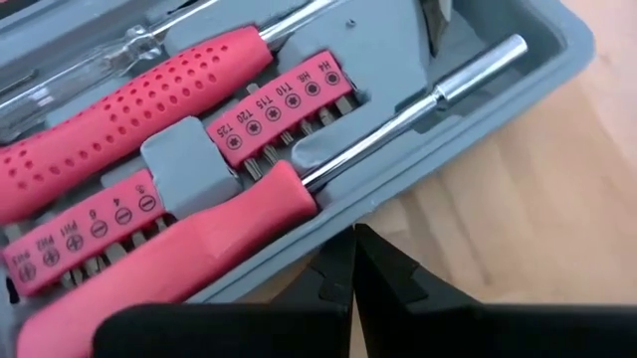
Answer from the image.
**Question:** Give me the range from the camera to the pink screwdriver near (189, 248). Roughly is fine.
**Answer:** It's roughly 4 in from the lens.

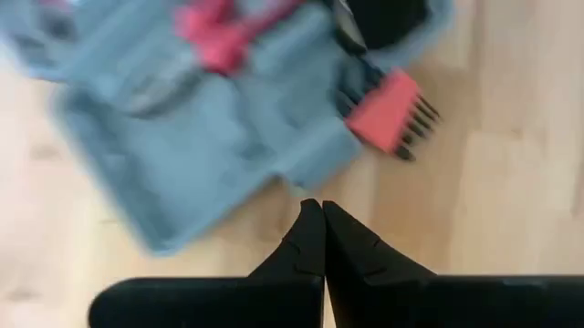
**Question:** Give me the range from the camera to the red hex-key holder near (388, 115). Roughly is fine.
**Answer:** It's roughly 6 in from the lens.

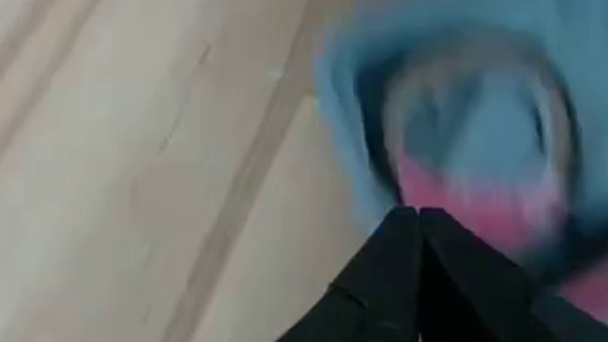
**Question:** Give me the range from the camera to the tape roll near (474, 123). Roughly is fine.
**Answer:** It's roughly 5 in from the lens.

